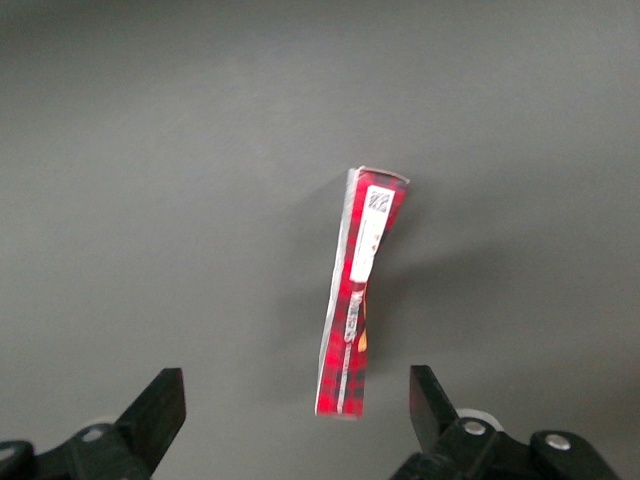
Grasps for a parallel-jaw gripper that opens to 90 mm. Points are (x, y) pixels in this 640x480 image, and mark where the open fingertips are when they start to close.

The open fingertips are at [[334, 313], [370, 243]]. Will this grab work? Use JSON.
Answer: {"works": false, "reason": "too_narrow"}

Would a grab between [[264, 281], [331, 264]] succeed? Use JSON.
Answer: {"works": false, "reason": "finger_hits_object"}

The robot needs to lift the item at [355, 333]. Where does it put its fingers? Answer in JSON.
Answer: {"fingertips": [[322, 288], [377, 296]]}

